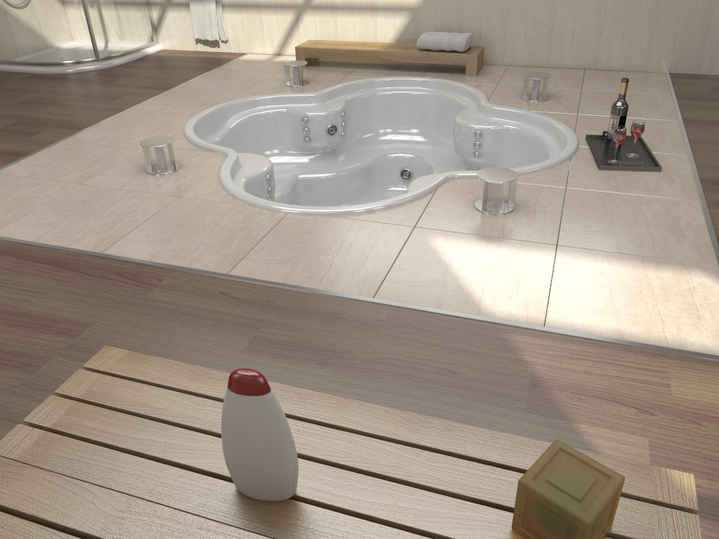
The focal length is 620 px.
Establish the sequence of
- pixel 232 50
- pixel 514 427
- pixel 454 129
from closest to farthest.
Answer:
1. pixel 514 427
2. pixel 454 129
3. pixel 232 50

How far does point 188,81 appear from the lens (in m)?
4.19

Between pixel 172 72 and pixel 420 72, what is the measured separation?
176 centimetres

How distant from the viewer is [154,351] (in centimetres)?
169

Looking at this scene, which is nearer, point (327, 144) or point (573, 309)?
point (573, 309)

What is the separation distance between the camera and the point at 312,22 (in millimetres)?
4584

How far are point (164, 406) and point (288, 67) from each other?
3.09 meters

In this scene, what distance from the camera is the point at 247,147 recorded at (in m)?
3.77

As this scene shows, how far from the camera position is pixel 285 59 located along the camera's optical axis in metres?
4.66

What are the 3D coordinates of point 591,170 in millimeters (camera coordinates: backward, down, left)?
(-2661, -422, -992)

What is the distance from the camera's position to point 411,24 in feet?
14.3

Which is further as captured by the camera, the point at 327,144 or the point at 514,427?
the point at 327,144

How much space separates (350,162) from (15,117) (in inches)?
77.3

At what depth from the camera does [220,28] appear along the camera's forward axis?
4814mm

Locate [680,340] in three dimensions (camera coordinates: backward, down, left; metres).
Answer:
(-1.66, 0.19, -0.86)

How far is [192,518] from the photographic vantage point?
974 millimetres

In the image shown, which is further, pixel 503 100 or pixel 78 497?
pixel 503 100

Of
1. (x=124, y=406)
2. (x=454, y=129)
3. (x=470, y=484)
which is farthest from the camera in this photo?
(x=454, y=129)

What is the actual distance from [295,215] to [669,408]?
145cm

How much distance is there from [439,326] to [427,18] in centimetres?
319

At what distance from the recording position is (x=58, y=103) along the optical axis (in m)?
3.83

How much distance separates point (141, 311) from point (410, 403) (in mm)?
876

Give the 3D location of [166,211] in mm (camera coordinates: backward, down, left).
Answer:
(-2448, -228, 761)
